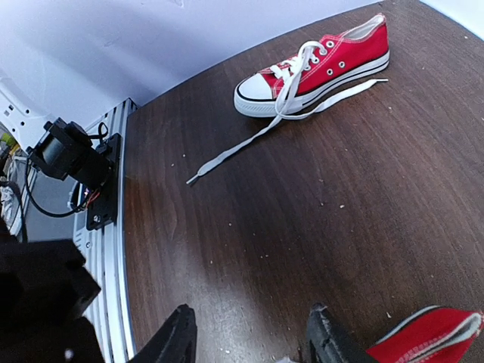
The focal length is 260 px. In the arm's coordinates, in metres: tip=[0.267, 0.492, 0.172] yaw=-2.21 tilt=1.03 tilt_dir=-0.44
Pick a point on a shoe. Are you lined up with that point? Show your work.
Shoe: at (350, 56)
Spot straight below the gripper: (302, 321)
Offset right in the picture: about 0.116 m
Offset up in the picture: about 0.290 m
Picture right, in the arm's axes = (cos(yaw), sin(yaw)) = (cos(-2.21), sin(-2.21)) = (-0.597, -0.803)
Picture up, in the arm's axes = (-sin(yaw), cos(yaw)) = (0.803, -0.597)
Move = offset right * picture right + offset up * picture up = 0.116 * (-0.597, -0.803) + 0.290 * (0.803, -0.597) = (0.164, -0.266) m
Goal = tip + move = (0.267, 0.492) + (0.164, -0.266) = (0.431, 0.226) m
Length of the move = sqrt(0.164^2 + (-0.266)^2) = 0.312 m
Lined up (within 0.02 m)? 0.312 >= 0.02, so no
